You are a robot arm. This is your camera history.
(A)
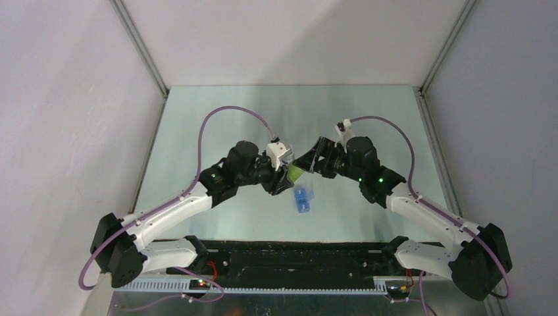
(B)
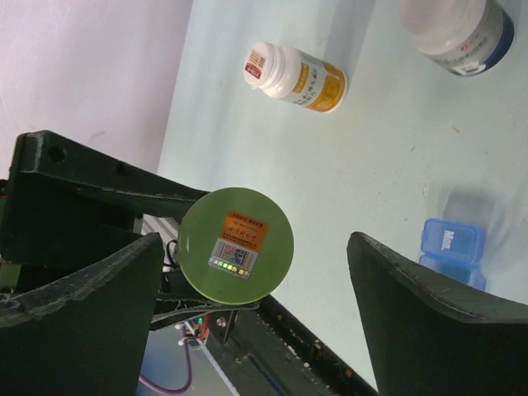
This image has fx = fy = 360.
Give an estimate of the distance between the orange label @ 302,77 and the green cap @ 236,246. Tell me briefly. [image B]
Around 23.1 centimetres.

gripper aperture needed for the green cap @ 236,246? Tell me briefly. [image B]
I'd put it at 4.8 centimetres.

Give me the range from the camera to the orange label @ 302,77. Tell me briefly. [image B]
32.9 centimetres from the camera.

